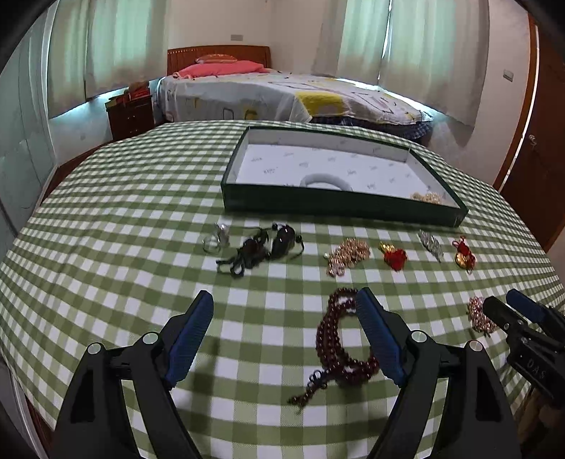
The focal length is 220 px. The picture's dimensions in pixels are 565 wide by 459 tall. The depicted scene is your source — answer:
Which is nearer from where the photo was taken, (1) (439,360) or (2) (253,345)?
(1) (439,360)

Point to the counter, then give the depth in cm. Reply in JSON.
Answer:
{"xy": [103, 247], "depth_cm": 17.8}

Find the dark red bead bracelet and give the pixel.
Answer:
(335, 341)

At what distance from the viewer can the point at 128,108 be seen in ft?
4.55

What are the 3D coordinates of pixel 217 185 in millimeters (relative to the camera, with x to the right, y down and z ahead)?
(-83, -57, 272)

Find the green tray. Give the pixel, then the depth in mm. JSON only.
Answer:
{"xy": [339, 207], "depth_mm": 229}

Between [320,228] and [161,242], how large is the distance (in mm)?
161

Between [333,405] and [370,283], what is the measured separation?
107mm

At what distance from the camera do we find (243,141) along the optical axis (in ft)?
1.07

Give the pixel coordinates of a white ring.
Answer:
[327, 181]

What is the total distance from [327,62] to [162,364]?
7.828 ft

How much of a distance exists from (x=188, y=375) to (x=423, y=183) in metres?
0.43

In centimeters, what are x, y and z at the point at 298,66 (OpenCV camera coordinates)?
(17.7, -190.1, 203.8)

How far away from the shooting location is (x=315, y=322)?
0.15 meters

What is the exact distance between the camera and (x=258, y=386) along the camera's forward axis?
111mm

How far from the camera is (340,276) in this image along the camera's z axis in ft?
0.59

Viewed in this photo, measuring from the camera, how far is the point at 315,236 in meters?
0.21

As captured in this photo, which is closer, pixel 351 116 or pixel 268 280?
pixel 268 280

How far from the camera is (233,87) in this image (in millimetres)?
775

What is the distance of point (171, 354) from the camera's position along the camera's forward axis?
0.06m

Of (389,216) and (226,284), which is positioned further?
(389,216)
